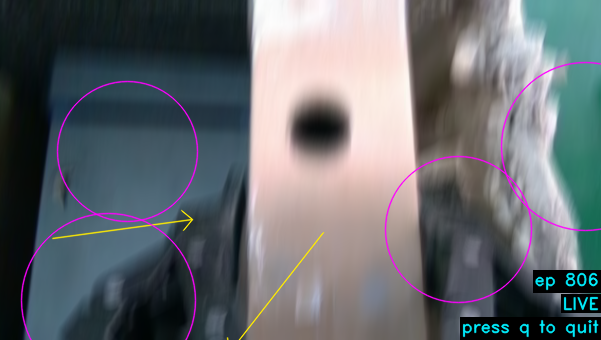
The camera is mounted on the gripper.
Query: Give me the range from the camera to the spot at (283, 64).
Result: That's 14.1 cm.
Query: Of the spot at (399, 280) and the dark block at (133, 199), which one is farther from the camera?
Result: The dark block at (133, 199) is the farther one.
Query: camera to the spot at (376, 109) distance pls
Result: Maybe 13.9 cm.
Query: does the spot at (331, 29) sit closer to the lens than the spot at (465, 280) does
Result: no
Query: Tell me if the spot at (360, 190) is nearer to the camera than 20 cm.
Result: yes
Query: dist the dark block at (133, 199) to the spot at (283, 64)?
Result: Close to 31.0 cm.
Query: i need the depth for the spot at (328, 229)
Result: 12.8 cm.
